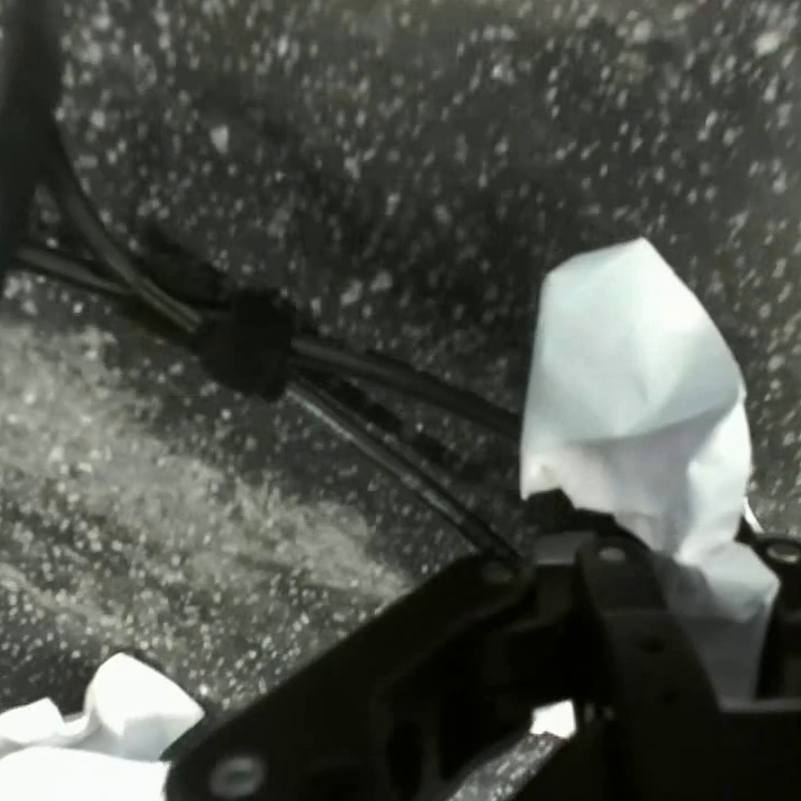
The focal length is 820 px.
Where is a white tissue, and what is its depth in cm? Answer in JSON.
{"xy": [636, 443], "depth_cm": 13.1}
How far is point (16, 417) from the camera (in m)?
0.183
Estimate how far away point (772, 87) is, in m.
0.144
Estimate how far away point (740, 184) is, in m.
0.152
